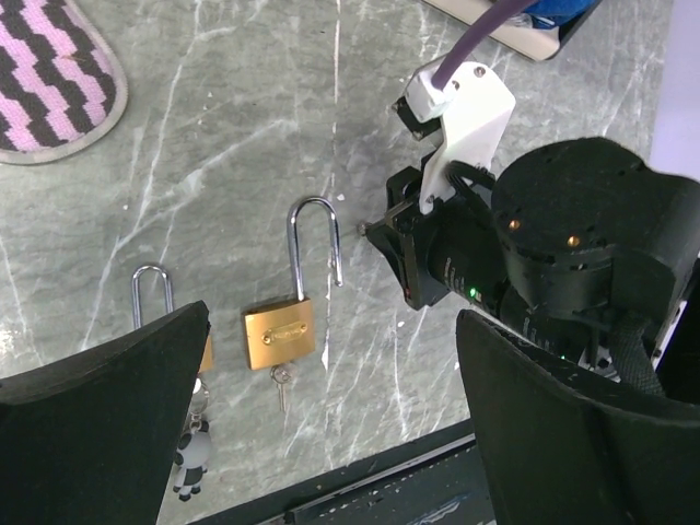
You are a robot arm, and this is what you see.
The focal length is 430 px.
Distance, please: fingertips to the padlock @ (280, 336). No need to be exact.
0.19 m.
